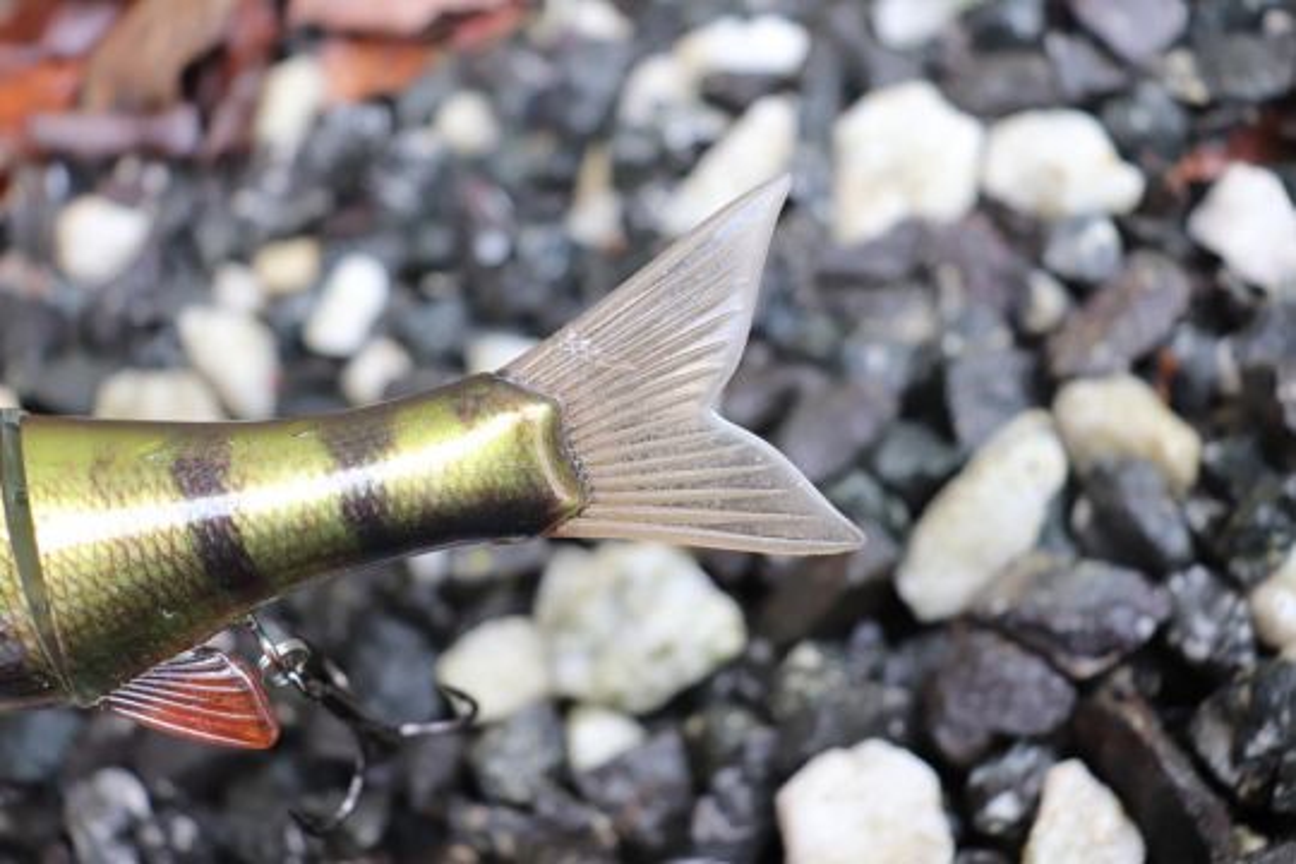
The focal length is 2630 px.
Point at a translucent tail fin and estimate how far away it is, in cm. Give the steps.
Pixel: (670, 404)
Endpoints: (656, 260), (704, 543)
Span in the image = √((704 − 656)² + (543 − 260)²) = 287 px
Physical span ≈ 3.1 cm
Distance from the camera = focal length × physical span ÷ span in the image = 2630 × 3.1 ÷ 287 = 28.4 cm
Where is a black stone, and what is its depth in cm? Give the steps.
Pixel: (1081, 615)
Endpoints: (985, 615), (1167, 613)
Span in the image = √((1167 − 985)² + (615 − 613)²) = 182 px
Physical span ≈ 2.2 cm
Distance from the camera = focal length × physical span ÷ span in the image = 2630 × 2.2 ÷ 182 = 31.8 cm
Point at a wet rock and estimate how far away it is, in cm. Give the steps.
Pixel: (634, 625)
Endpoints: (536, 615), (745, 637)
Span in the image = √((745 − 536)² + (637 − 615)²) = 210 px
Physical span ≈ 2.8 cm
Distance from the camera = focal length × physical span ÷ span in the image = 2630 × 2.8 ÷ 210 = 35.1 cm
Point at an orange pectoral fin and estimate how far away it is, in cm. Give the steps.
Pixel: (200, 702)
Endpoints: (109, 694), (272, 714)
Span in the image = √((272 − 109)² + (714 − 694)²) = 164 px
Physical span ≈ 1.8 cm
Distance from the camera = focal length × physical span ÷ span in the image = 2630 × 1.8 ÷ 164 = 28.9 cm
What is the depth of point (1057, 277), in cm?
36.7
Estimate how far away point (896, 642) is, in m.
0.346
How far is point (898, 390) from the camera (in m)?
0.367
